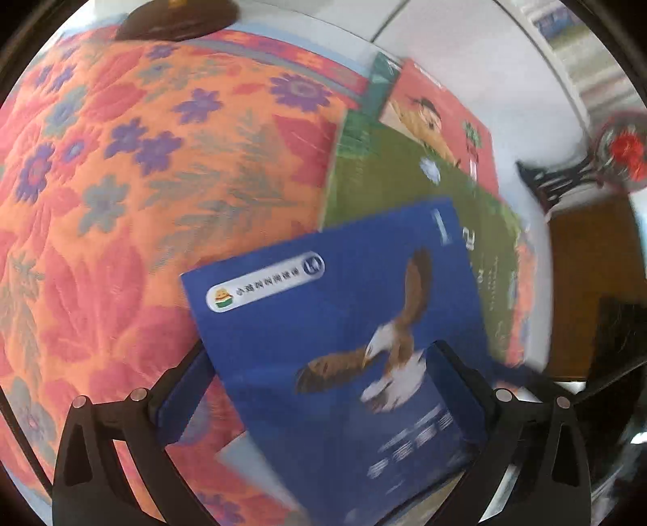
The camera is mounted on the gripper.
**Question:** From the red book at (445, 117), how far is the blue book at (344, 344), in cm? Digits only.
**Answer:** 25.8

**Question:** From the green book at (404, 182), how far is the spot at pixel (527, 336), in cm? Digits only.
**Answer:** 24.9

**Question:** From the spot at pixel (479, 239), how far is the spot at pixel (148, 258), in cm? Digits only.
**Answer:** 22.4

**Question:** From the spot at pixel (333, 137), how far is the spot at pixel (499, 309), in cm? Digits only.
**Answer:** 20.0

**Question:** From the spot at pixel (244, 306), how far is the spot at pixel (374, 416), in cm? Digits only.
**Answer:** 9.1

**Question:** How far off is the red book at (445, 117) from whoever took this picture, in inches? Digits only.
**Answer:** 8.3

